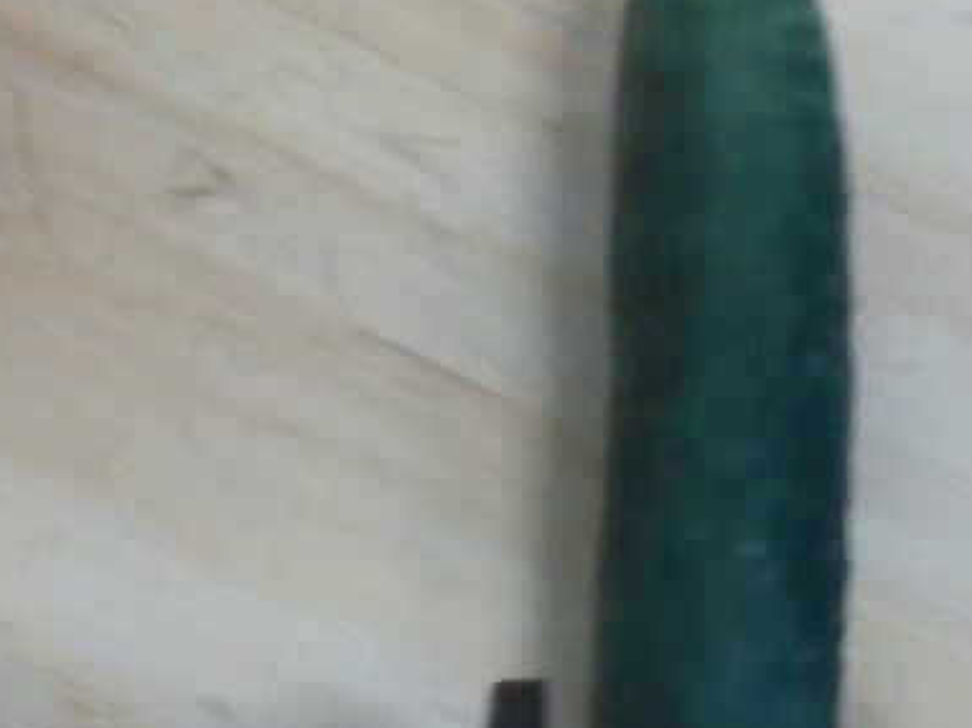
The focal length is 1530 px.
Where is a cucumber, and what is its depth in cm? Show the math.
Pixel: (726, 469)
Opposite edges: (610, 454), (846, 463)
Apparent size = √((846 - 610)² + (463 - 454)²) = 236 px
Physical size ≈ 3.7 cm
Distance = focal length · physical size / apparent size = 1530 · 3.7 / 236 = 24.0 cm
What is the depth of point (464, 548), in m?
0.251
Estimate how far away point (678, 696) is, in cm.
22.6
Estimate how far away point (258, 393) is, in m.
0.253
